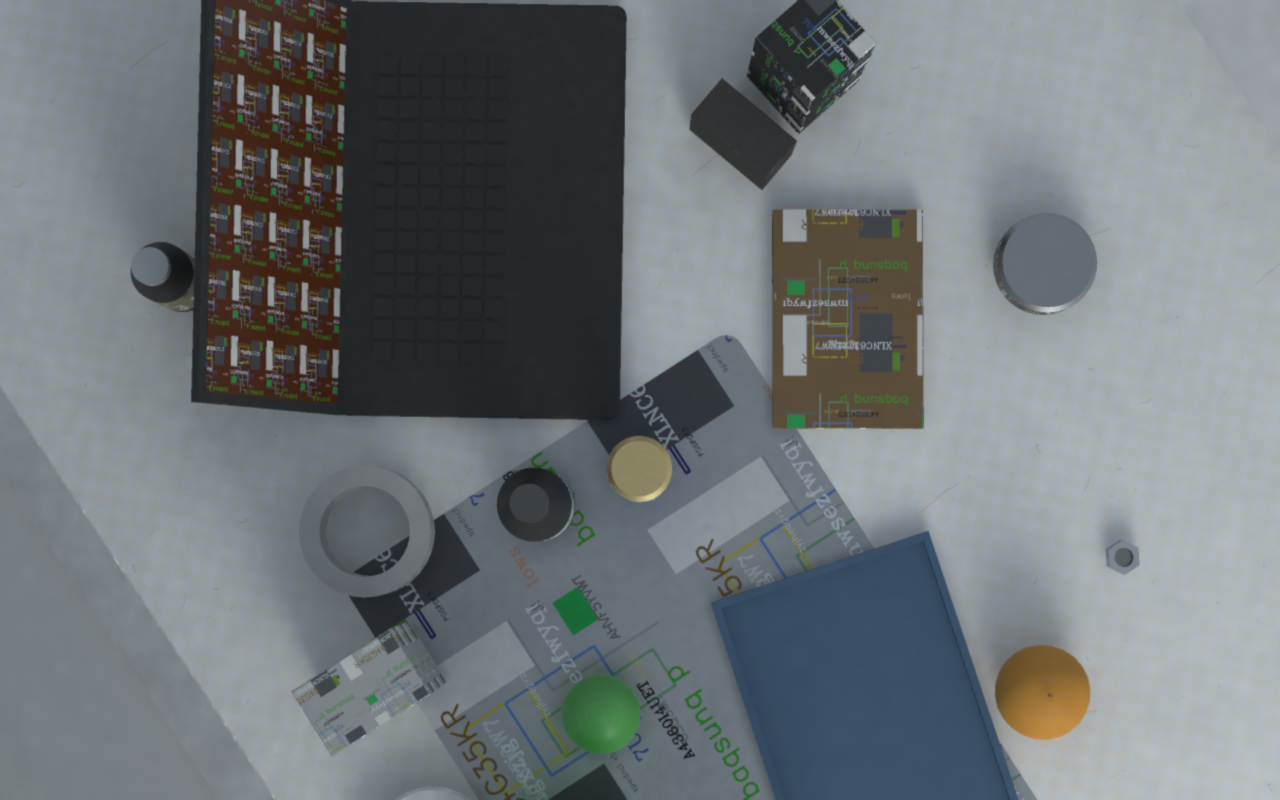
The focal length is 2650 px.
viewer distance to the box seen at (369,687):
2.1 metres
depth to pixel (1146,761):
2.3 metres
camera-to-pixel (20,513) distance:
2.8 metres
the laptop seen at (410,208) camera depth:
2.3 metres
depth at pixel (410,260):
2.3 metres
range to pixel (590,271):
2.3 metres
